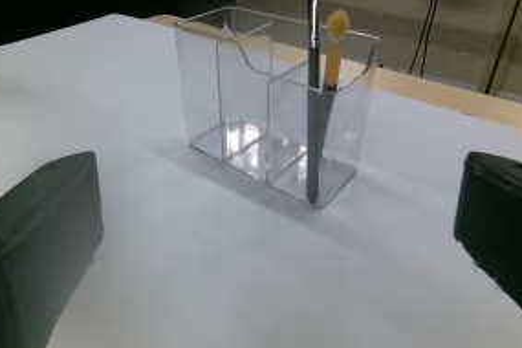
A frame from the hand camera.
The organizer at pixel (x=250, y=96) is roughly 13.1 cm across.
